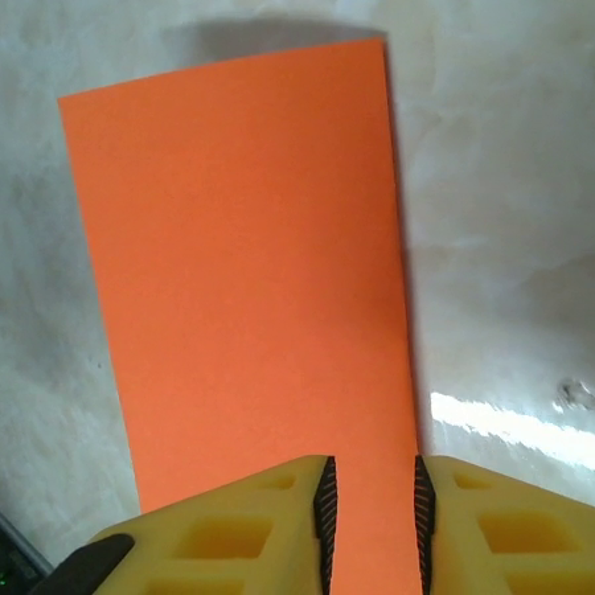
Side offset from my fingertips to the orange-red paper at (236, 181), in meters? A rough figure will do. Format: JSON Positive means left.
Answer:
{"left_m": 0.04}
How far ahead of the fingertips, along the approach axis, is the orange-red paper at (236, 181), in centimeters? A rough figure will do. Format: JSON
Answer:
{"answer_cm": 6}
